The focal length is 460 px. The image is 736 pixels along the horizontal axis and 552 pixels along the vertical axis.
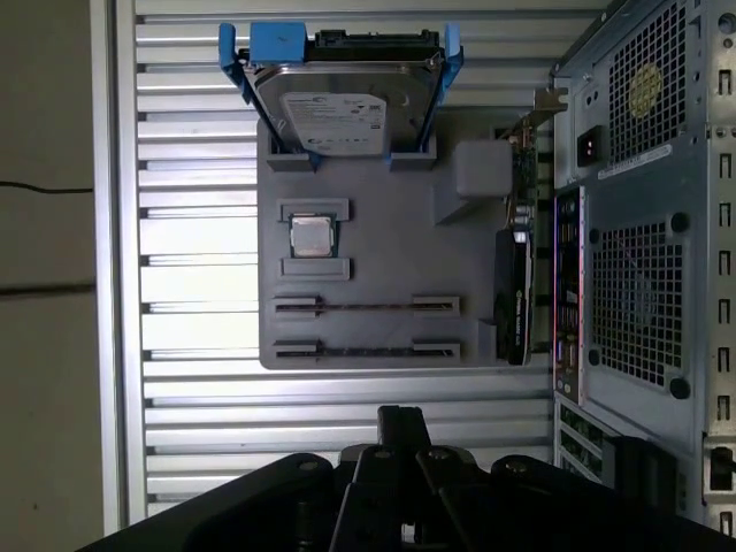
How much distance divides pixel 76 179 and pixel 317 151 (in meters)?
1.11

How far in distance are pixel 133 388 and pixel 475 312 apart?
28.8 centimetres

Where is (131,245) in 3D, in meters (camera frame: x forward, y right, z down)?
(0.373, -0.195, -0.029)

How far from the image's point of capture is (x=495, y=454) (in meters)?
0.38

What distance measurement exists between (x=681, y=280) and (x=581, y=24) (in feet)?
0.86

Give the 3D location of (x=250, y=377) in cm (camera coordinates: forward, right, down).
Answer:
(37.5, -9.8, 8.0)

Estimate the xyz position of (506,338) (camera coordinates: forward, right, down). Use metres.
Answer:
(0.313, 0.095, 0.040)

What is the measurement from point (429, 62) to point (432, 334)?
0.695ft

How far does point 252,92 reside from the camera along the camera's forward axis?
0.25m

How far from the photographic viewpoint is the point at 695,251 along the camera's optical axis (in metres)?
0.21

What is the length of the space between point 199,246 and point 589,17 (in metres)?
0.38

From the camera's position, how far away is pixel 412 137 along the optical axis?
1.041 feet

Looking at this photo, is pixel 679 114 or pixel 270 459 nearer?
pixel 679 114

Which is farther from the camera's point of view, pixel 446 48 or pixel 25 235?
pixel 25 235

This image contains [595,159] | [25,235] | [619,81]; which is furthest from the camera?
[25,235]

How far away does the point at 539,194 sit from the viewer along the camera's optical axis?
377 mm

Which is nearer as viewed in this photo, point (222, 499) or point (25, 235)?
point (222, 499)

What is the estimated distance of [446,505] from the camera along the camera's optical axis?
87 mm

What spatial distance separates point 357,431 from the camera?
377mm

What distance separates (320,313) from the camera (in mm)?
367

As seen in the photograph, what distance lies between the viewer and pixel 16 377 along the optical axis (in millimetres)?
1184

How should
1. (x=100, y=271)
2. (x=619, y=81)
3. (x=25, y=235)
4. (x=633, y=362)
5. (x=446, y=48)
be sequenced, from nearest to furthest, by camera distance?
1. (x=446, y=48)
2. (x=633, y=362)
3. (x=619, y=81)
4. (x=100, y=271)
5. (x=25, y=235)

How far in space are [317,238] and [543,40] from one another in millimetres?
249
